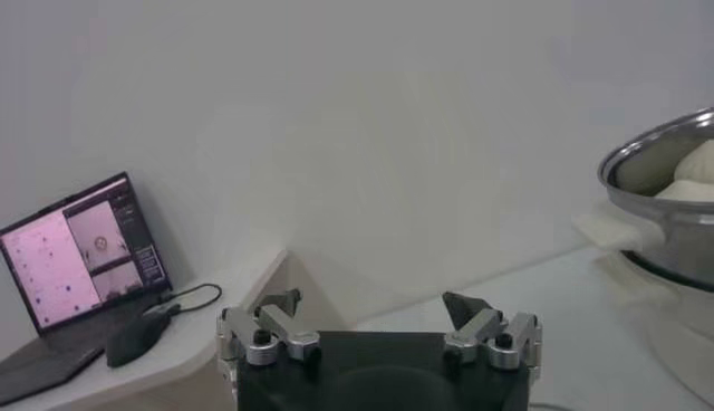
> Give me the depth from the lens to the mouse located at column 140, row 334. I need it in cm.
49 cm.
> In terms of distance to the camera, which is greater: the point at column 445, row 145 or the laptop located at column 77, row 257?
The laptop located at column 77, row 257.
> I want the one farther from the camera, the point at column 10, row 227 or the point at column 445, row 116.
The point at column 10, row 227.
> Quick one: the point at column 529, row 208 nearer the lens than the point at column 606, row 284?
No.
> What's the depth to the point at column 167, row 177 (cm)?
72 cm.
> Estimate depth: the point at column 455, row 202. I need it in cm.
66 cm.
